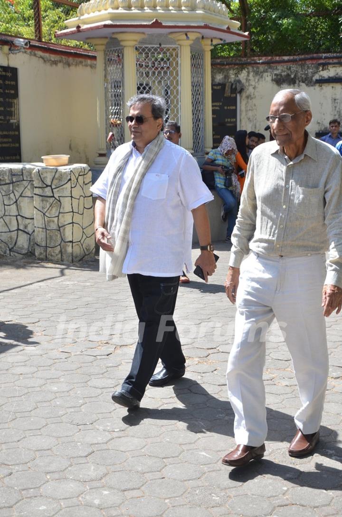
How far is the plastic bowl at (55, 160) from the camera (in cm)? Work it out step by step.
Opposite edges: (41, 158), (69, 158)
Physical size ≈ 37.6 cm
Size in pixels = 69 − 41 = 28 px
Focal length ≈ 700 px
Distance = focal length × physical size / size in pixels = 700 × 37.6 / 28 = 940.0 cm
